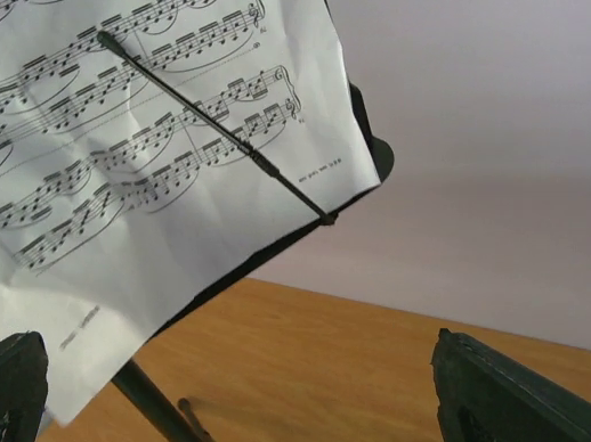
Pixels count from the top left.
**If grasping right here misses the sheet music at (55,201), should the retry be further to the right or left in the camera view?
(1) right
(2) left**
2

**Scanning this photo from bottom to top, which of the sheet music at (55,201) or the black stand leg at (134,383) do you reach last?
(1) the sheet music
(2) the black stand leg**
1

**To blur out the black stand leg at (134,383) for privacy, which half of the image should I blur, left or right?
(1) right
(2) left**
2

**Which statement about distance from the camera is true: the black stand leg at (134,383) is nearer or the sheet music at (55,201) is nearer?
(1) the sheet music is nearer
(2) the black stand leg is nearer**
1

